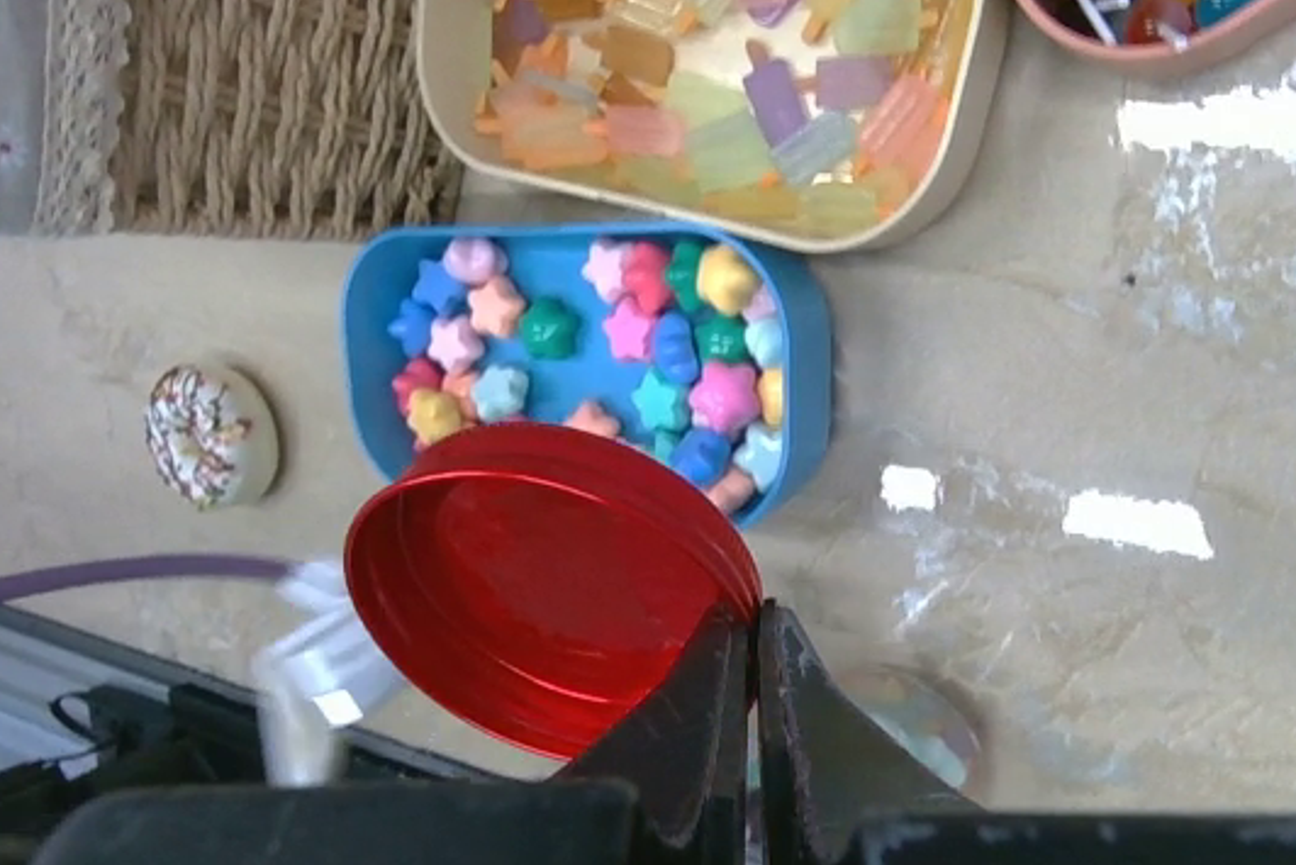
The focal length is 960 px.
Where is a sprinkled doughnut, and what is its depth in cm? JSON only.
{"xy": [213, 437], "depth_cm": 43.2}
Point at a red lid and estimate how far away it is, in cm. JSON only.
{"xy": [537, 607], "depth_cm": 16.0}
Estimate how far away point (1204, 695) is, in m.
0.295
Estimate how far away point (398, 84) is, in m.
0.330
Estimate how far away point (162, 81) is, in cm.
26.3
